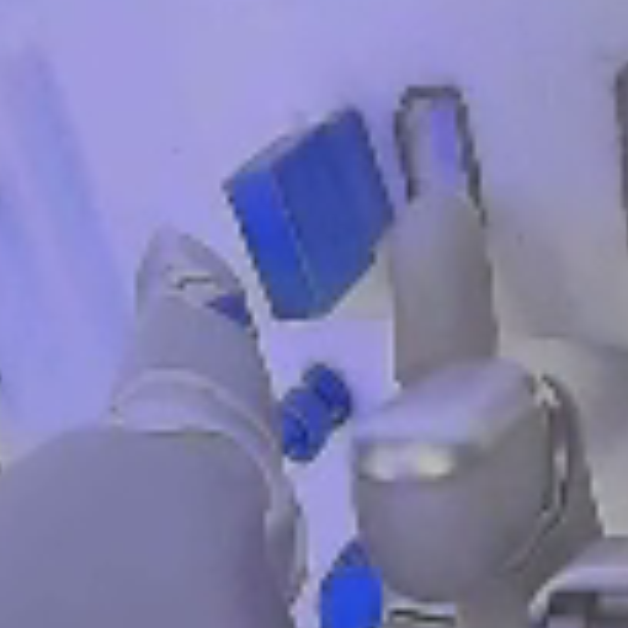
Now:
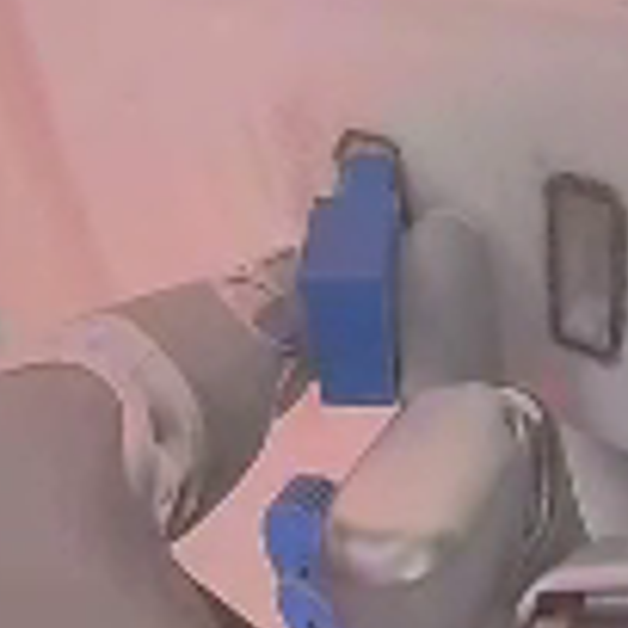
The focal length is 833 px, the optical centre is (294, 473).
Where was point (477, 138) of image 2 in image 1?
[535, 60]
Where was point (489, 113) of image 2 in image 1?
[550, 32]
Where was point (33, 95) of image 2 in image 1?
[71, 175]
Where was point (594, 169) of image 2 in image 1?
out of view
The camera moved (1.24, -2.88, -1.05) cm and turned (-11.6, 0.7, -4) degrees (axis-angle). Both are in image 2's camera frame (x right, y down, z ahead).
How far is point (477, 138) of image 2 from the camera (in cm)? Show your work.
Match in image 1: (535, 60)
Lens distortion: too large to triangulate
Estimated depth ~ 11.0 cm
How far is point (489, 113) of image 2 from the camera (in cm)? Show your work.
Match in image 1: (550, 32)
Lens distortion: too large to triangulate
Estimated depth ~ 10.7 cm
